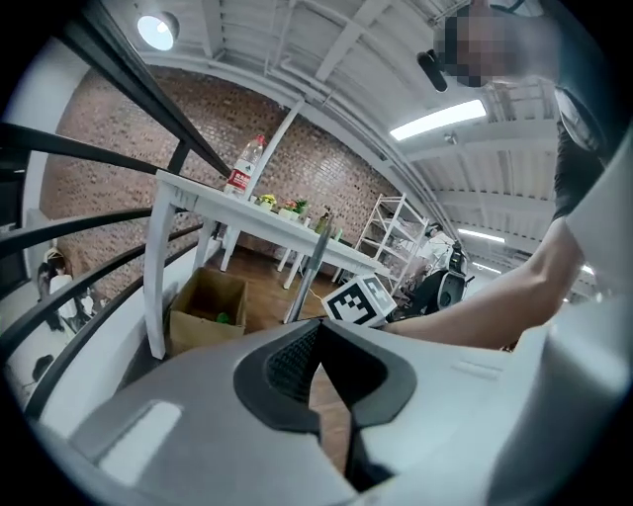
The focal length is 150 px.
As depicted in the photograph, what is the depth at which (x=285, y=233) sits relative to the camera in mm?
415

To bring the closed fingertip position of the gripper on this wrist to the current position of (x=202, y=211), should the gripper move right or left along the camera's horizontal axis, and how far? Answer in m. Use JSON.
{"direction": "left", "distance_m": 0.315}

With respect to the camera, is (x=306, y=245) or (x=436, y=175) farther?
(x=436, y=175)

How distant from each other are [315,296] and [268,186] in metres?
1.585

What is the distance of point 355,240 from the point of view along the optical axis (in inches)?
103.22

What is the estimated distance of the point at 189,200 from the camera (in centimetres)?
30.6

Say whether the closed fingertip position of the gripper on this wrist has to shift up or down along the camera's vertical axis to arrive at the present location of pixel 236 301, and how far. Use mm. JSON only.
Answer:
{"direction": "down", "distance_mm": 263}

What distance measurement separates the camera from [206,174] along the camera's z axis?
5.025ft

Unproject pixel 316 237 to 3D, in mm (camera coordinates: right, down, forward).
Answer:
(-5, -39, 431)

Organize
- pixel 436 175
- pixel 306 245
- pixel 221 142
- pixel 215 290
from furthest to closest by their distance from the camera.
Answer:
pixel 436 175
pixel 221 142
pixel 215 290
pixel 306 245

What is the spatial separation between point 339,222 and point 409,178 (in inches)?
60.82

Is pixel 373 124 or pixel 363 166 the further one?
pixel 363 166

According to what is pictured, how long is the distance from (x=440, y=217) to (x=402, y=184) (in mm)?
1404

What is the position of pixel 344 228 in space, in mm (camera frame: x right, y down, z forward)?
(441, -376, 2478)

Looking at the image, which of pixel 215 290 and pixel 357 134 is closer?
pixel 215 290

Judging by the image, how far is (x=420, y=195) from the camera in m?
2.561

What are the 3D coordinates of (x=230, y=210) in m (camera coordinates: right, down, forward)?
(-0.227, -0.104, 0.348)

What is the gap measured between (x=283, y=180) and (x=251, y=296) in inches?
62.14

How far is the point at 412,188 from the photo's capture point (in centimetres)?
258.7

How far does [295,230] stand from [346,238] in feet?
7.267

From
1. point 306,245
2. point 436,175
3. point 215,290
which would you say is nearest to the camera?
point 306,245

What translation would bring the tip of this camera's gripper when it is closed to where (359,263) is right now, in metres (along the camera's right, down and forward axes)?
(0.143, -0.007, 0.429)

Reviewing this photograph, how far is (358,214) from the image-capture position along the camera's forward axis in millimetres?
2493

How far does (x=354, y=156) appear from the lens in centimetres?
215.4

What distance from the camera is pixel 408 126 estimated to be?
120.5 centimetres

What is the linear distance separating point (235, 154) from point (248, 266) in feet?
4.848

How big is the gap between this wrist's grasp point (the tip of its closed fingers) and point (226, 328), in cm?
55.3
